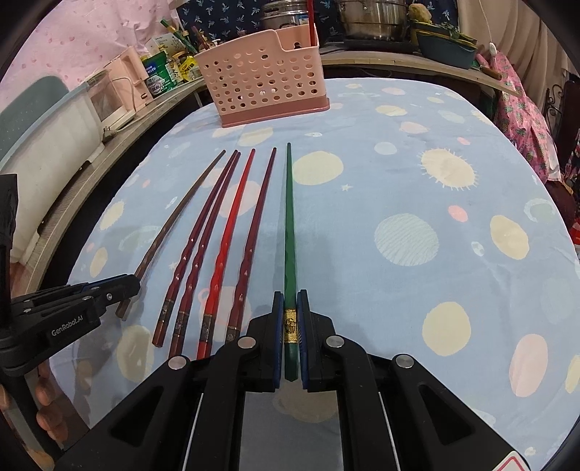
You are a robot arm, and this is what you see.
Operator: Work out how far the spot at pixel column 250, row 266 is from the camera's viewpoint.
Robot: It's roughly 16 centimetres from the lens.
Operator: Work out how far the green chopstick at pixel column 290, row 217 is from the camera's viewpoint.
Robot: It's roughly 17 centimetres from the lens.
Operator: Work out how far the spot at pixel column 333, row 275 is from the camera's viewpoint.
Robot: It's roughly 14 centimetres from the lens.
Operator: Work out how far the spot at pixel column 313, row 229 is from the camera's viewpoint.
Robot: It's roughly 17 centimetres from the lens.
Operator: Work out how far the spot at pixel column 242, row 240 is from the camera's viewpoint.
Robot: It's roughly 18 centimetres from the lens.
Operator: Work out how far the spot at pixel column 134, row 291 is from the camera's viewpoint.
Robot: It's roughly 15 centimetres from the lens.
